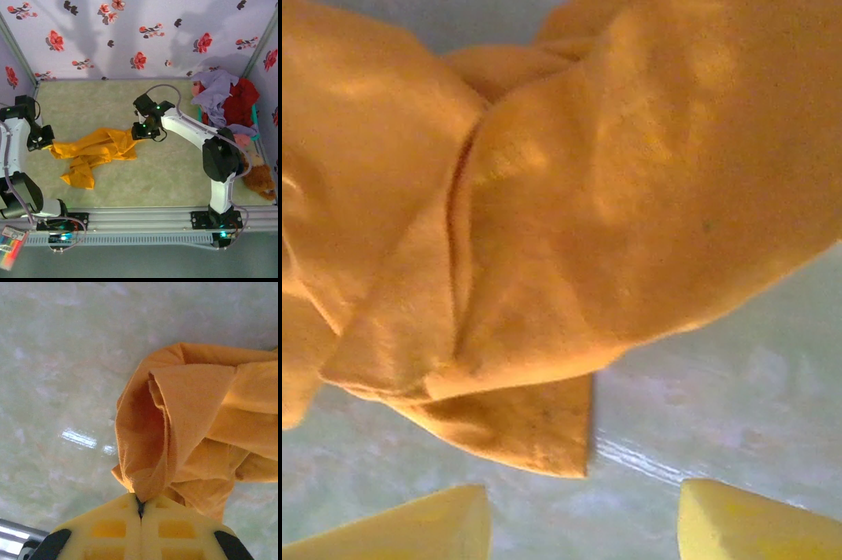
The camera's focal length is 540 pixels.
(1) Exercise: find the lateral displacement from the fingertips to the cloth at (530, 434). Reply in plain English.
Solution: Should be 1.8cm left.
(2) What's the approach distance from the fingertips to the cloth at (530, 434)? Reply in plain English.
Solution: 8.9cm in the pointing direction.
